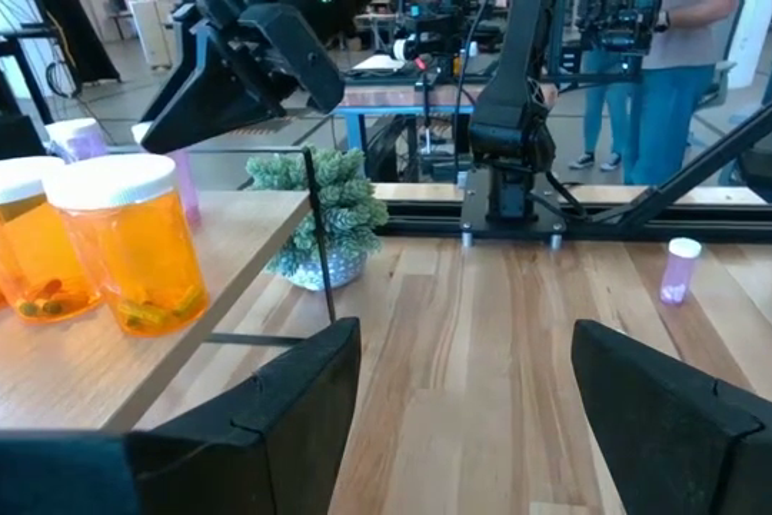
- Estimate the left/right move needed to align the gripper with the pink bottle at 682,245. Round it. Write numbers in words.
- Twenty-two centimetres to the right
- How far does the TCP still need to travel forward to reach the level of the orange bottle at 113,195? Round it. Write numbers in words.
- Seven centimetres
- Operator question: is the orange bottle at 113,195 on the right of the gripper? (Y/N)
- N
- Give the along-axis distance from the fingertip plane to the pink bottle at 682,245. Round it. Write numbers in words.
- Thirty-one centimetres
